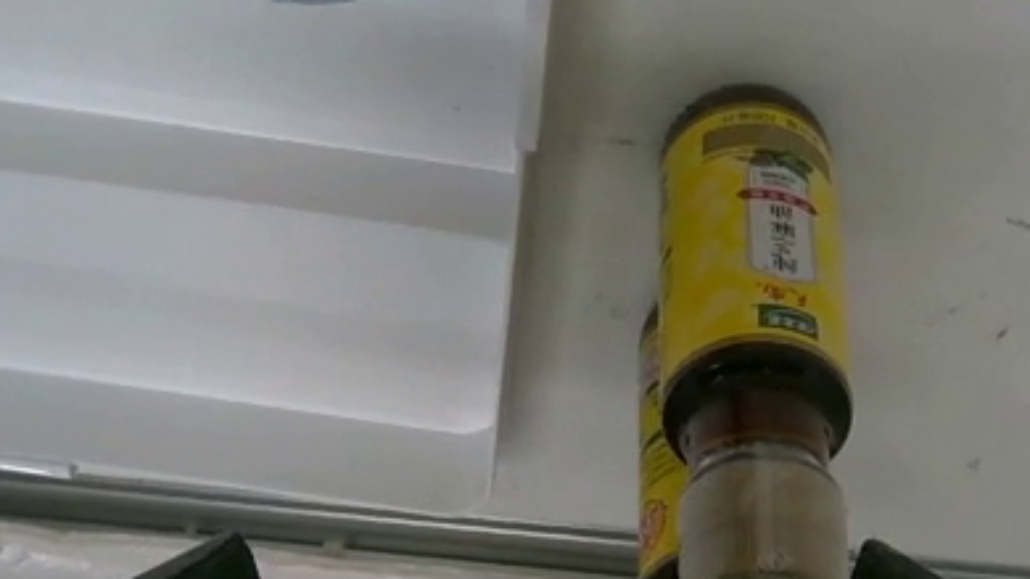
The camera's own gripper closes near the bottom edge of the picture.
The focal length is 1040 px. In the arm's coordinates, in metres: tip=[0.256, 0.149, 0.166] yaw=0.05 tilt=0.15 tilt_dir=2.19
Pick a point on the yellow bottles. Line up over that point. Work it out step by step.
Yellow bottles: at (751, 363)
Where the gripper would land: (625, 86)
Offset right in the picture: about 0.031 m
Offset up in the picture: about -0.007 m
Picture right, in the arm's axes = (cos(yaw), sin(yaw)) = (cos(0.05), sin(0.05)) = (0.999, 0.050)
Picture up, in the arm's axes = (-sin(yaw), cos(yaw)) = (-0.050, 0.999)
Move = offset right * picture right + offset up * picture up = 0.031 * (0.999, 0.050) + (-0.007) * (-0.050, 0.999) = (0.031, -0.005) m
New position = tip + move = (0.256, 0.149) + (0.031, -0.005) = (0.287, 0.144) m
Length of the move = sqrt(0.031^2 + (-0.005)^2) = 0.031 m
Lined up already (within 0.02 m)? 0.031 >= 0.02, so no
